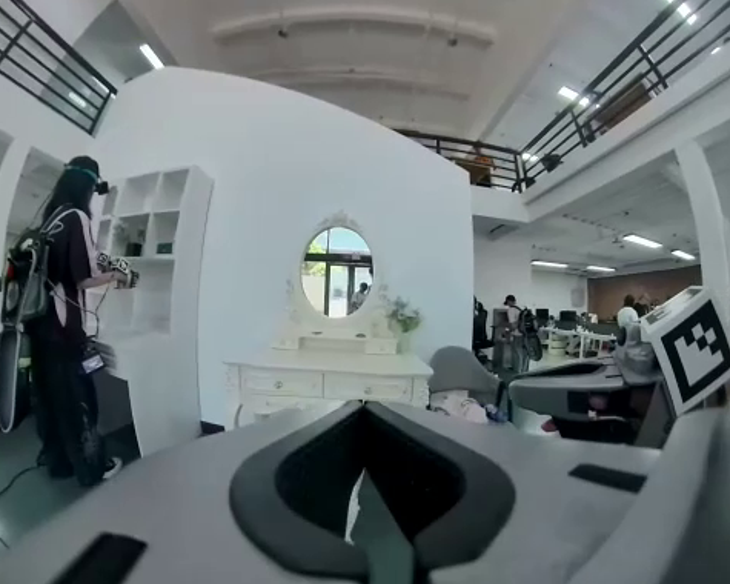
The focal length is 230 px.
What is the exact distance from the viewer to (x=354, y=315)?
4.663 feet

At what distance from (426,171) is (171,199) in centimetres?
180.0

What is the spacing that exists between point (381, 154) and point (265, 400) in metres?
1.684

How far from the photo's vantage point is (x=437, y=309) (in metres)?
1.470

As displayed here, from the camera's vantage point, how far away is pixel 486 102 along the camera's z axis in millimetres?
3777

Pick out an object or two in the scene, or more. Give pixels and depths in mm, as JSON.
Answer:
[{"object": "dressing table", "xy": [326, 381], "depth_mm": 1016}]

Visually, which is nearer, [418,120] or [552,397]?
[552,397]

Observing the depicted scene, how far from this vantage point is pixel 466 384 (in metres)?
1.330

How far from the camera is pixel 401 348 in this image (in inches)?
53.49

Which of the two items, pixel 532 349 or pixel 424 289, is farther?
pixel 532 349

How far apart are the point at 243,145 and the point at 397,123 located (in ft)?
16.245

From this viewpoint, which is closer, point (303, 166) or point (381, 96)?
point (303, 166)

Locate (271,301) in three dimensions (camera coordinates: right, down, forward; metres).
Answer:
(-0.601, 0.065, 1.428)

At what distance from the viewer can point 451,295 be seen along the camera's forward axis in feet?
4.870

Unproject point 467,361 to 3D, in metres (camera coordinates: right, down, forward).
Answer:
(0.658, 0.449, 1.387)

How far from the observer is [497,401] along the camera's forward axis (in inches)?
47.87

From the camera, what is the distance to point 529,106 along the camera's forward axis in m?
3.427

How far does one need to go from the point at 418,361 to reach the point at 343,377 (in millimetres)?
404
